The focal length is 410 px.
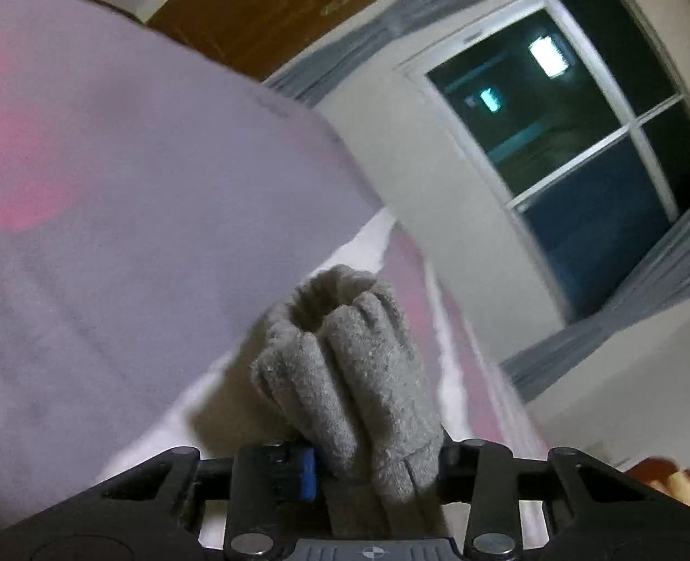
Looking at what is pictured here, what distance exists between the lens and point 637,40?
1.60m

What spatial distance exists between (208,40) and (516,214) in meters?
1.85

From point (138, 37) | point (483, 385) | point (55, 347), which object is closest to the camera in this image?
point (55, 347)

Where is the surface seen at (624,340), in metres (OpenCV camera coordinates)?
(1.627, 0.313, 1.993)

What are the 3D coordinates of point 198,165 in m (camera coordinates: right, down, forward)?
(-0.100, -0.079, 0.262)

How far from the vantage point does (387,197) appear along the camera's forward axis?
1971 millimetres

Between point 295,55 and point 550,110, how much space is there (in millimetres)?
1308

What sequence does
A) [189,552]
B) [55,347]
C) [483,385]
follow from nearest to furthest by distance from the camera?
[189,552] < [55,347] < [483,385]

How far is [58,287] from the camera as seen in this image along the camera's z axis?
0.11 meters

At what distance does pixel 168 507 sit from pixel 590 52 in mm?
2450

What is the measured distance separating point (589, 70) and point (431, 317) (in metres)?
1.96

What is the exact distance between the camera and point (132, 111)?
0.22 metres

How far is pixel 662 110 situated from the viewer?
1692mm

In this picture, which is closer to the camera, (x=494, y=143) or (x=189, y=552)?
(x=189, y=552)

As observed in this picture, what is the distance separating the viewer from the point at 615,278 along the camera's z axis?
198.3 centimetres

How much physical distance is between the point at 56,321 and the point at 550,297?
7.426 feet

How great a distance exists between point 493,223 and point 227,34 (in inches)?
66.68

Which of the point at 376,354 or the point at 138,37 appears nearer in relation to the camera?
the point at 376,354

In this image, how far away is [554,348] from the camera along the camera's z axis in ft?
6.51

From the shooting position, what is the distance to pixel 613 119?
177.3cm

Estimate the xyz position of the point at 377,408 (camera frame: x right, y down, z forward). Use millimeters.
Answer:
(10, 39, 121)

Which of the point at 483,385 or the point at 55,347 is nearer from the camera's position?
the point at 55,347

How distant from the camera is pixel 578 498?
2.47 inches
